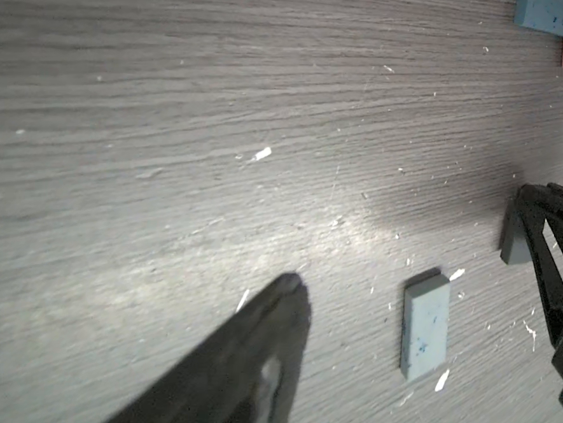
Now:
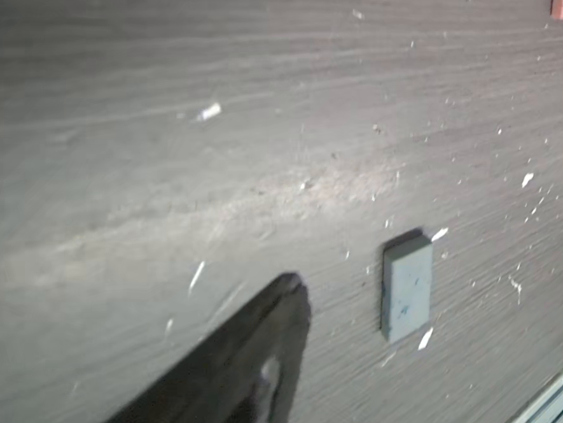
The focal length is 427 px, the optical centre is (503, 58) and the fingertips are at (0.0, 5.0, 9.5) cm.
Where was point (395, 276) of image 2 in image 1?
[415, 313]
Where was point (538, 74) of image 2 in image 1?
[550, 121]
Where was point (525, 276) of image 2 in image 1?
[539, 322]
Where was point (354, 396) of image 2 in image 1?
out of view
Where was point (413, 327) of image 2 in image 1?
[431, 367]
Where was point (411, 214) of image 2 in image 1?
[430, 253]
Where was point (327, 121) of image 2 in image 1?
[359, 164]
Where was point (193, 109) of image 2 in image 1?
[249, 152]
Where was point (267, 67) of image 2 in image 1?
[311, 115]
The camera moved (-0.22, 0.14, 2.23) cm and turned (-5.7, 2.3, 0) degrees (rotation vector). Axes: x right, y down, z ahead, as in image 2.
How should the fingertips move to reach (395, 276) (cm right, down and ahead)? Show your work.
In image 1: (415, 313)
Lens distortion: small, but non-square pixels can throw off triangulation
Depth: about 21.2 cm
Right of the camera: about -5.4 cm
Down from the camera: about 10.2 cm
From the fingertips = (right, down, depth) - fingertips = (-5.4, 10.2, 21.2) - (0.0, 5.0, 9.5) = (-5.4, 5.2, 11.7) cm
Between the fingers? no
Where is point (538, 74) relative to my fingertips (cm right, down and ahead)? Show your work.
In image 1: (550, 121)
Lens distortion: small
Corrected for the turn = (550, 121) rotated by (5.7, -2.3, 0) degrees = (532, 78)
Shift in x = 532 - 538 = -6 px, too small to triangulate
Depth: about 27.9 cm
Right of the camera = (x - centre x) * depth / focal length = (538 - 503) * 27.9 / 427 = 2.3 cm
Down from the camera = (y - centre y) * depth / focal length = (74 - 58) * 27.9 / 427 = 1.0 cm
From the fingertips = (right, down, depth) - fingertips = (2.3, 1.0, 27.9) - (0.0, 5.0, 9.5) = (2.3, -4.0, 18.4) cm
Between the fingers? no
